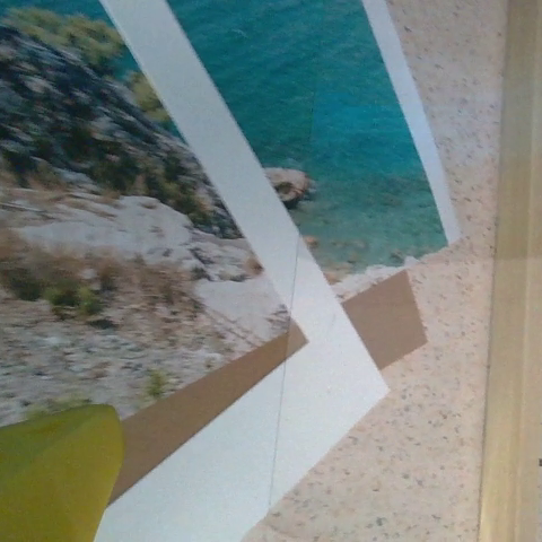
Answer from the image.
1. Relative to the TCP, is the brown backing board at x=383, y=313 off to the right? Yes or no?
Yes.
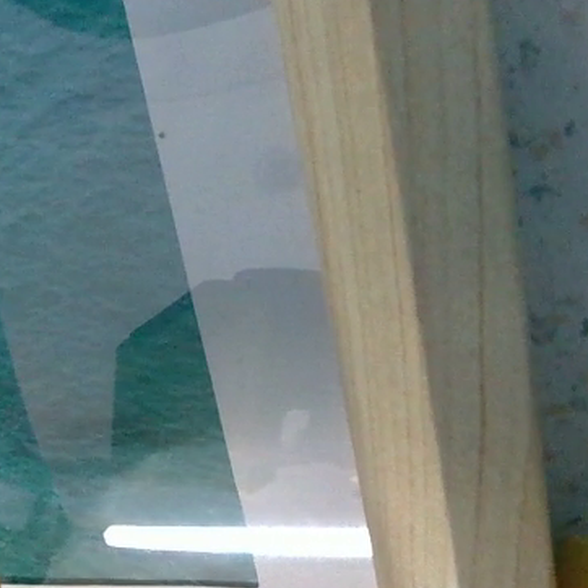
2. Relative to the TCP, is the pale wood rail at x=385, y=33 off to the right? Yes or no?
Yes.
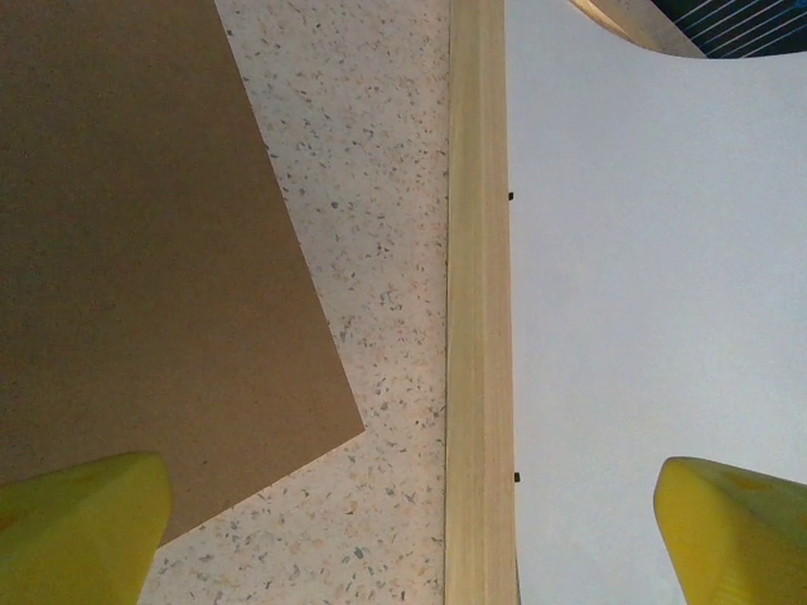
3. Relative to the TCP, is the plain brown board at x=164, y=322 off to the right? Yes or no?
No.
